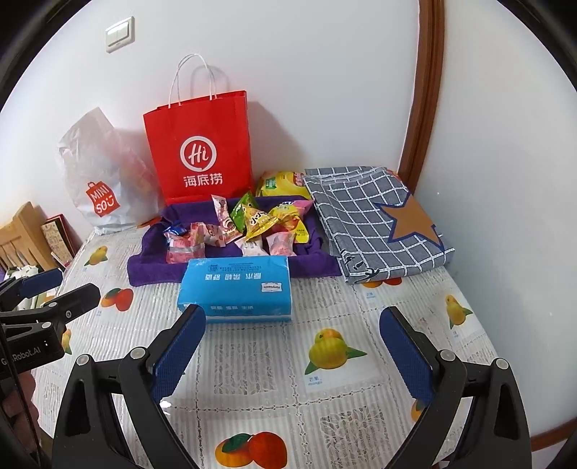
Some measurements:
**What's the camera's distance to point (x=355, y=73)? In inches, please. Format: JSON**
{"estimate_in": 16.3}

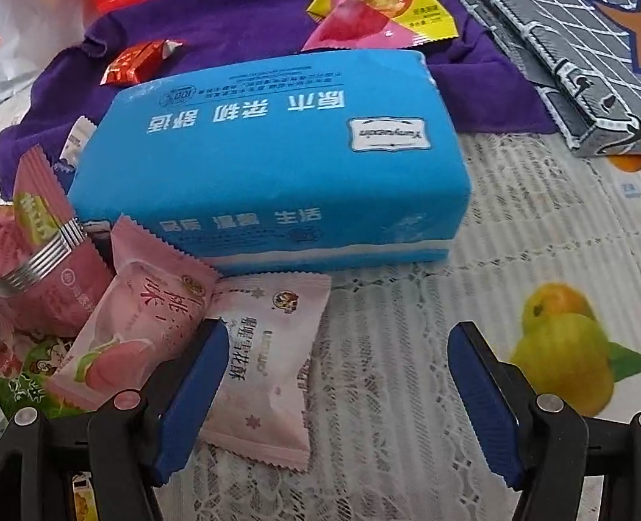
**What's the camera's distance to point (x=100, y=307)? In inches, please. Format: JSON**
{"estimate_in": 4.3}

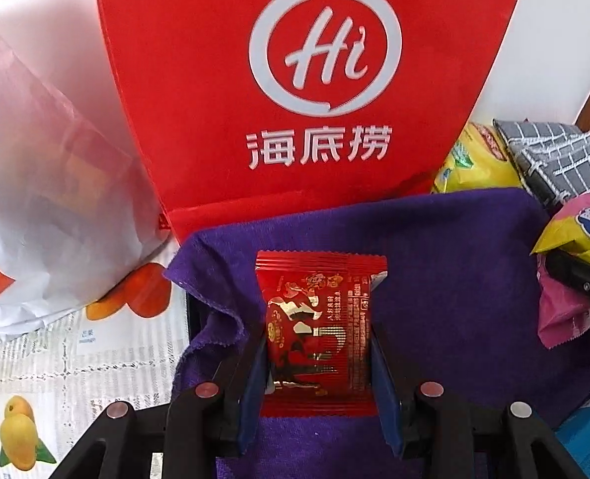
**What's the camera's distance to point (x=117, y=71)? In inches, please. Format: JSON**
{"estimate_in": 4.6}

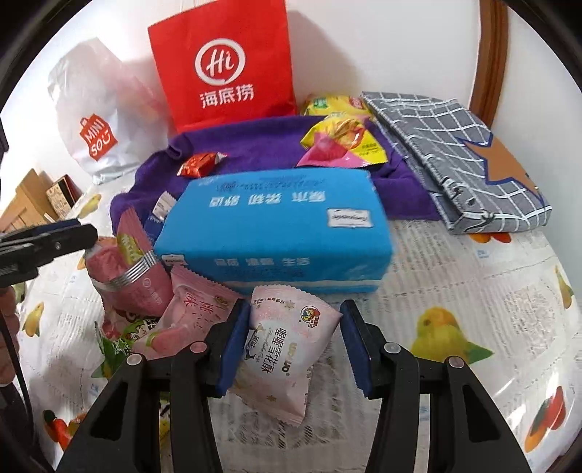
**What's the camera's distance to point (x=263, y=346)? In inches, please. Format: JSON**
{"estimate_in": 3.7}

